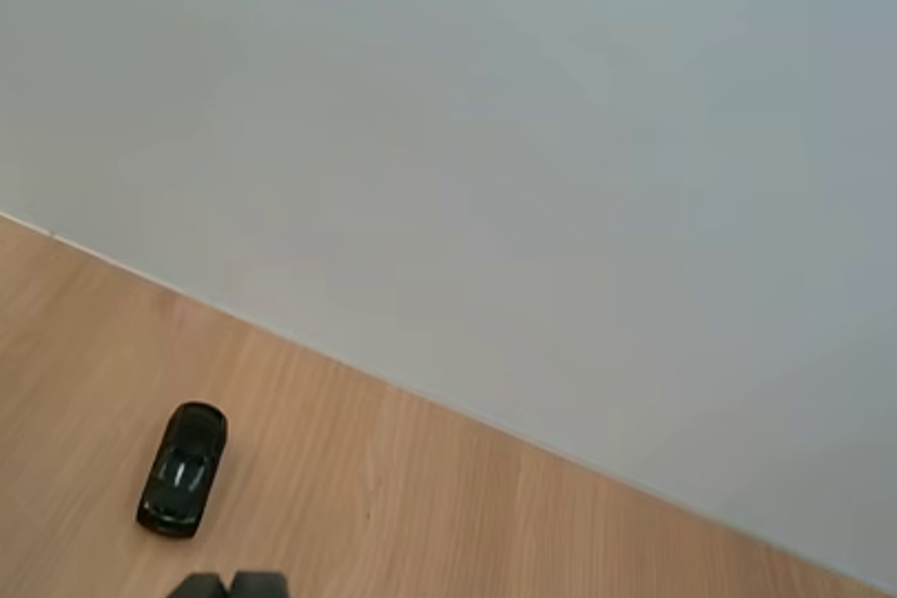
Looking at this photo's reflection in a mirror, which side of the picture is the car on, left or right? Right.
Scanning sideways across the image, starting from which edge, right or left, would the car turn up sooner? Left.
